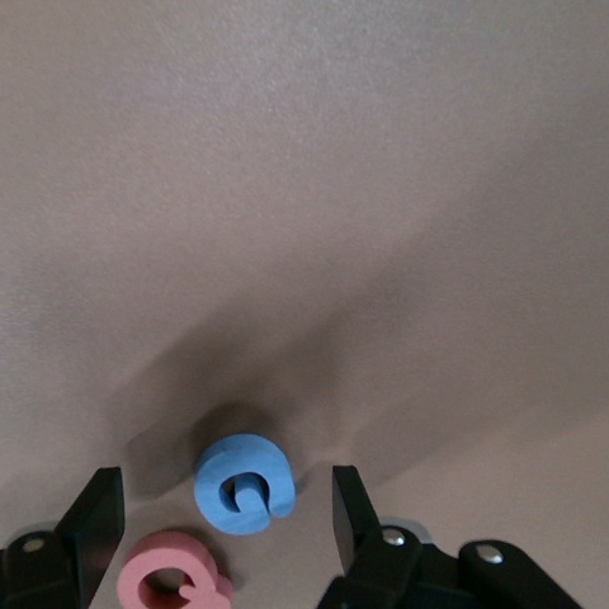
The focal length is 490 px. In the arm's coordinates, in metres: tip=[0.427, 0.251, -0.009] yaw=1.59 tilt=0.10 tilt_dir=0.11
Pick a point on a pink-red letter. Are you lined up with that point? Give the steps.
Pink-red letter: pixel (175, 576)
Spot straight below the gripper: (227, 485)
Gap right in the image ≈ -0.019 m
Gap up in the image ≈ -0.034 m
Image right, in the arm's axes = (cos(yaw), sin(yaw)) = (cos(1.59), sin(1.59)) = (-0.019, 1.000)
Image up, in the arm's axes = (-sin(yaw), cos(yaw)) = (-1.000, -0.019)
Move = gap right × image right + gap up × image up = -0.019 × (-0.019, 1.000) + (-0.034) × (-1.000, -0.019) = (0.034, -0.018) m
New position = tip + move = (0.427, 0.251) + (0.034, -0.018) = (0.461, 0.233) m
Length of the move = √(0.034² + (-0.018)²) = 0.038 m
Lined up (within 0.02 m)? 0.038 ≥ 0.02, so no
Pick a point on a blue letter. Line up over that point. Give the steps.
Blue letter: pixel (246, 481)
Spot straight below the gripper: (227, 485)
Gap right in the image ≈ 0.007 m
Gap up in the image ≈ 0.009 m
Image right, in the arm's axes = (cos(yaw), sin(yaw)) = (cos(1.59), sin(1.59)) = (-0.019, 1.000)
Image up, in the arm's axes = (-sin(yaw), cos(yaw)) = (-1.000, -0.019)
Move = gap right × image right + gap up × image up = 0.007 × (-0.019, 1.000) + 0.009 × (-1.000, -0.019) = (-0.009, 0.007) m
New position = tip + move = (0.427, 0.251) + (-0.009, 0.007) = (0.418, 0.258) m
Length of the move = √((-0.009)² + 0.007²) = 0.011 m
Already lined up (within 0.02 m)? 0.011 < 0.02, so yes
